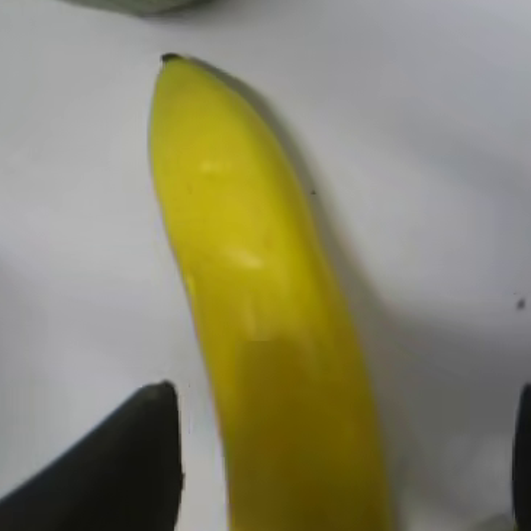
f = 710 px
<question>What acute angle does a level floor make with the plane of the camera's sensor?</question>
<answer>13°</answer>
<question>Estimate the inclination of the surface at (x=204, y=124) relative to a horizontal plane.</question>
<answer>12°</answer>
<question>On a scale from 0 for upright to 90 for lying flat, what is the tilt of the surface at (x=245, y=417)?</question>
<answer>69°</answer>
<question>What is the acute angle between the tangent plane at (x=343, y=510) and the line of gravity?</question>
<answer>65°</answer>
